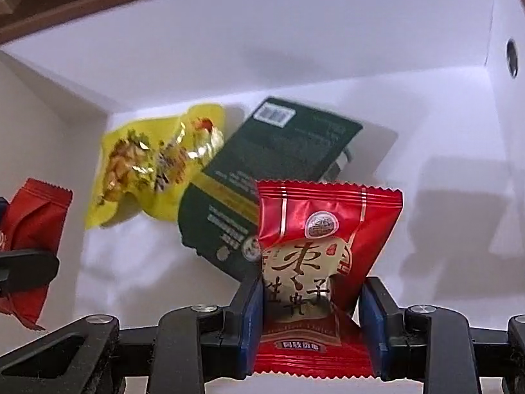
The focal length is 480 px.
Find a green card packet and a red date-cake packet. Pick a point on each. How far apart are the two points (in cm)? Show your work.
Green card packet: at (287, 139), depth: about 27.4 cm
Red date-cake packet: at (33, 220), depth: about 17.6 cm
Offset across the image: about 11.0 cm
Depth offset = 27.4 - 17.6 = 9.8 cm
Distance = sqrt(offset across the image^2 + depth offset^2) = sqrt(11.0^2 + 9.8^2) = 14.7 cm
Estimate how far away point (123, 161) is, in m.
0.303
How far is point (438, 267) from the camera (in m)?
0.246
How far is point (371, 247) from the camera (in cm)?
13.1
